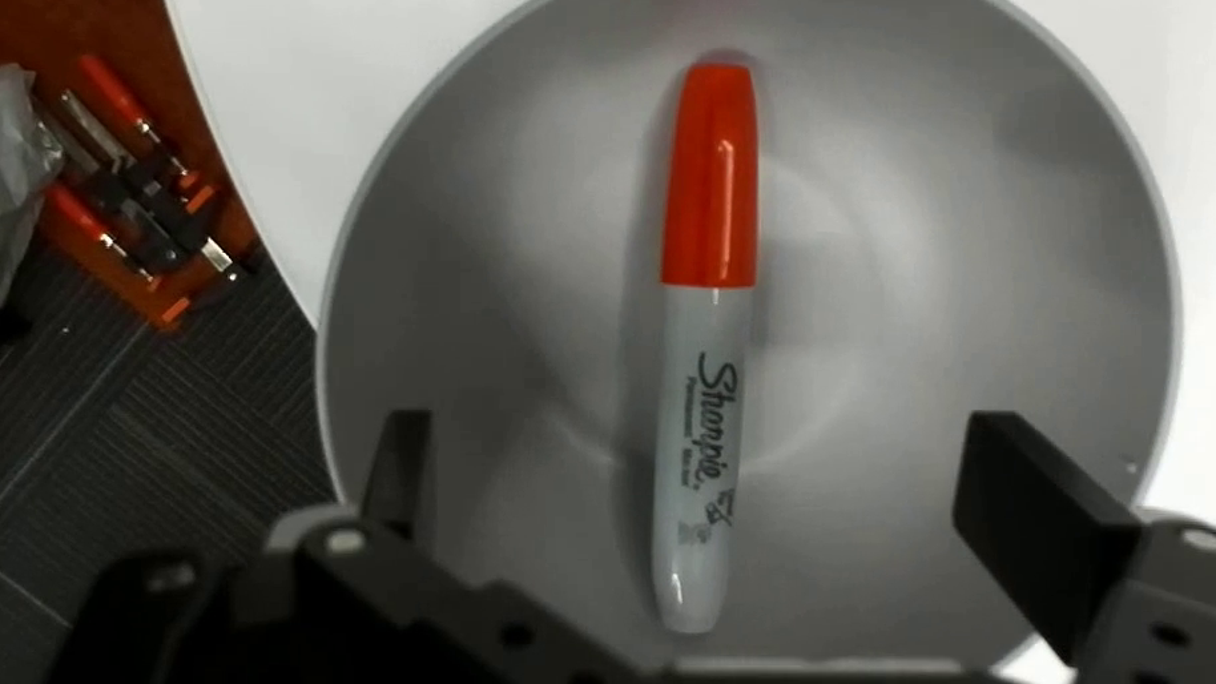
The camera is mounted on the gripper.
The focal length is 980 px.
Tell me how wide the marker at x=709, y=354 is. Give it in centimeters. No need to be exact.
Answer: around 2 cm
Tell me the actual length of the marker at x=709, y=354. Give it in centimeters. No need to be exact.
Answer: around 14 cm
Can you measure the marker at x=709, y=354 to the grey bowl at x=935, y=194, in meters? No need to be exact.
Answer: around 0.07 m
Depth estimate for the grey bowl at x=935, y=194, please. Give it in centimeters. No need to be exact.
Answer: around 23 cm
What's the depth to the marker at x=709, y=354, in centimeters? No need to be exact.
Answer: around 23 cm
